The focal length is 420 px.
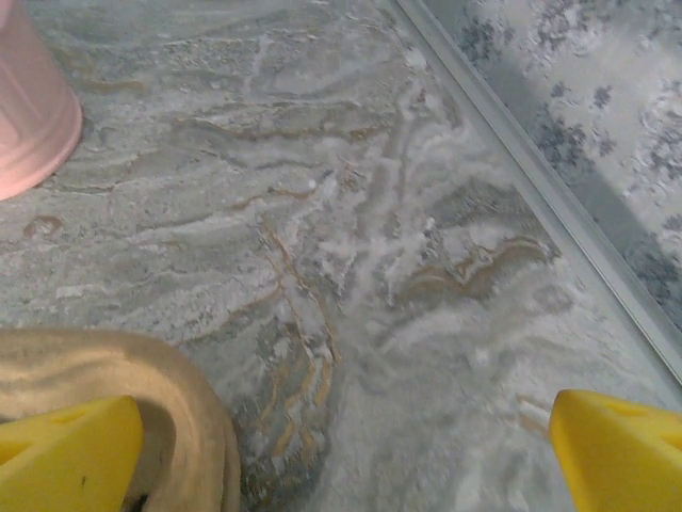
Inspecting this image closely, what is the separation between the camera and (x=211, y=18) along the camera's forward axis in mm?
265

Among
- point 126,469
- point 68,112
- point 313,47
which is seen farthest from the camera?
point 313,47

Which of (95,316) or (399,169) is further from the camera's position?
(399,169)

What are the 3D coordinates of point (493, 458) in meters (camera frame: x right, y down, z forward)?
(0.060, 0.080, 0.164)

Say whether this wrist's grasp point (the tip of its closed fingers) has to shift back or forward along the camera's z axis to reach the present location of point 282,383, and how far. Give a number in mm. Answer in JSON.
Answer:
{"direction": "forward", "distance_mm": 73}

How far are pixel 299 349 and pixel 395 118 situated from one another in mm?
148

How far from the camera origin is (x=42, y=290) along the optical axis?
171 mm

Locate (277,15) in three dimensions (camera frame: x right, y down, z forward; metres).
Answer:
(-0.043, -0.161, 0.276)

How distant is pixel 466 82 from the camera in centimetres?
27.6

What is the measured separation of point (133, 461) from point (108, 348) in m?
0.03

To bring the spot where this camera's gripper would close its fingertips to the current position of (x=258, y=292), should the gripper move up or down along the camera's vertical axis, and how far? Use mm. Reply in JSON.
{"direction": "up", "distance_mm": 19}

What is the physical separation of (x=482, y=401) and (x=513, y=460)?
24mm

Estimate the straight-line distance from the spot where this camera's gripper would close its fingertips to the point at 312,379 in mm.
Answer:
78

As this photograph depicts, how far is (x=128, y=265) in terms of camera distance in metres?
0.18

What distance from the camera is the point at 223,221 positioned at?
197 millimetres

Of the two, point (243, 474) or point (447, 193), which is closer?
point (243, 474)

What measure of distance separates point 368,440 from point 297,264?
0.264 ft

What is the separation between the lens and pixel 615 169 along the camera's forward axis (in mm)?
269

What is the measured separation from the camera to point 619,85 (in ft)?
0.83

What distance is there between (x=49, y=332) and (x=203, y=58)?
0.644ft

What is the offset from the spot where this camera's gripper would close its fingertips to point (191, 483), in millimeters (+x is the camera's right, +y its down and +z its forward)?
(-36, 18, 3)

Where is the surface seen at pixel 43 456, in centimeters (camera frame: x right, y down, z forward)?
(-4.8, 3.2, 6.5)

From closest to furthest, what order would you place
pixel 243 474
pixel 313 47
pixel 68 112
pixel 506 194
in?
pixel 243 474, pixel 68 112, pixel 506 194, pixel 313 47

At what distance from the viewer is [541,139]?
31.1 cm

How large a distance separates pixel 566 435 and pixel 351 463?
9.0 cm

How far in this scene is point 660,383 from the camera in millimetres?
190

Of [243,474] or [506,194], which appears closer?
[243,474]
